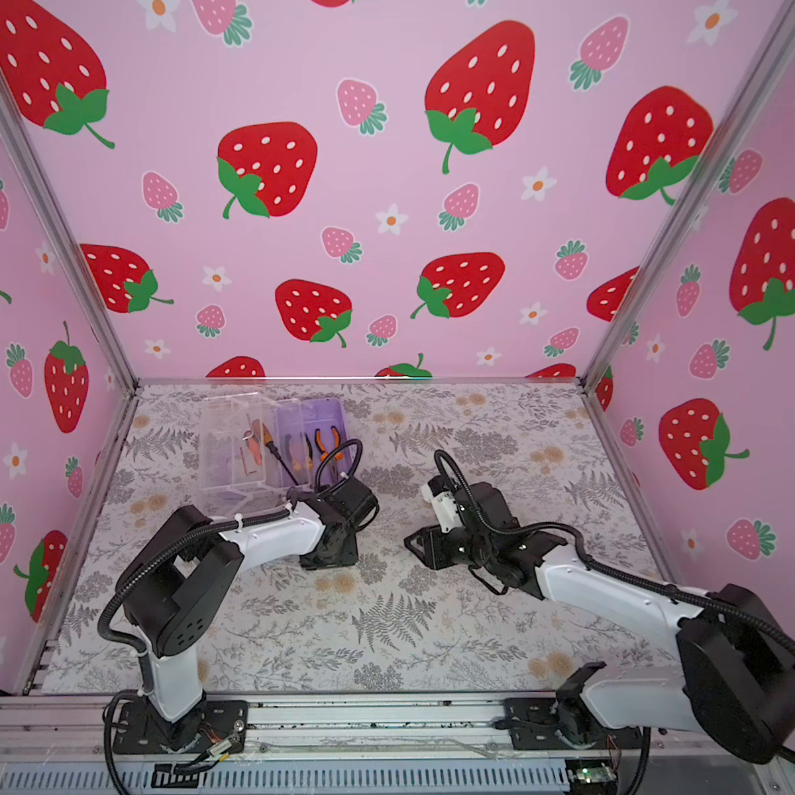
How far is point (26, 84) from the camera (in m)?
0.773
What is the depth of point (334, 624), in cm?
86.1
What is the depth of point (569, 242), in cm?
99.9
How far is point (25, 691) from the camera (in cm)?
83.1
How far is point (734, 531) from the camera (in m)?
0.824
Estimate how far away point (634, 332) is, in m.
1.110
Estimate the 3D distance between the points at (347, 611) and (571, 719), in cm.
37.5
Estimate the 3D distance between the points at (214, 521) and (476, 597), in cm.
57.0
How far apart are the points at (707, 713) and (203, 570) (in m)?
0.498
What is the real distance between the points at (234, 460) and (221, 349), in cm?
37.2
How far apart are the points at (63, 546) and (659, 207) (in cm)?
135.6
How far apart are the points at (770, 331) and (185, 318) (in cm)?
109.7
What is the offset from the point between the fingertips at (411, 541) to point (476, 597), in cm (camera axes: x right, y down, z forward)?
12.3, 10.6, 1.4
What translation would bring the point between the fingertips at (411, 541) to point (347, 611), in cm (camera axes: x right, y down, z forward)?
-11.5, 12.6, -0.1
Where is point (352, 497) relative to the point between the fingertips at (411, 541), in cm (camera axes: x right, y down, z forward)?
-11.1, -9.7, -12.0
